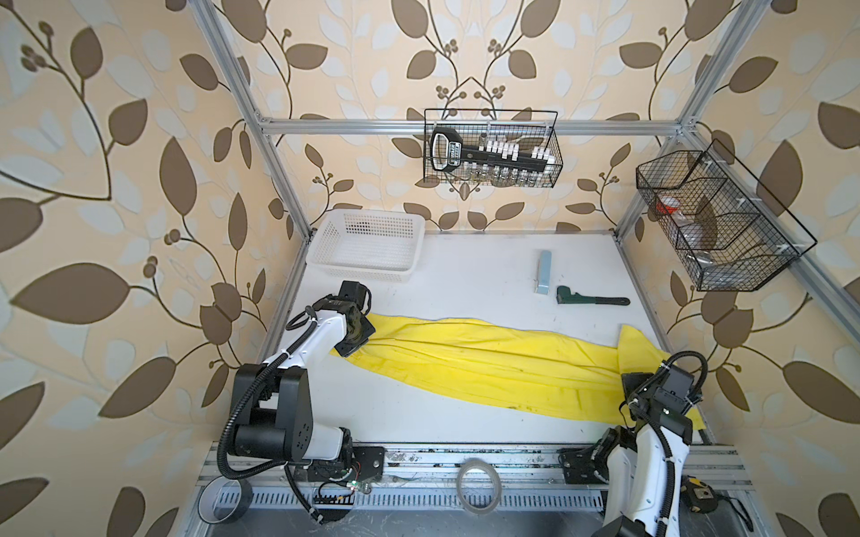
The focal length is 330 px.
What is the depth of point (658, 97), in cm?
89.0
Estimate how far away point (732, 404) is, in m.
0.791
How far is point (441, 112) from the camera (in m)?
0.921
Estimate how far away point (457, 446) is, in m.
0.783
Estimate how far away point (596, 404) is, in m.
0.851
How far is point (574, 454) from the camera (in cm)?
76.4
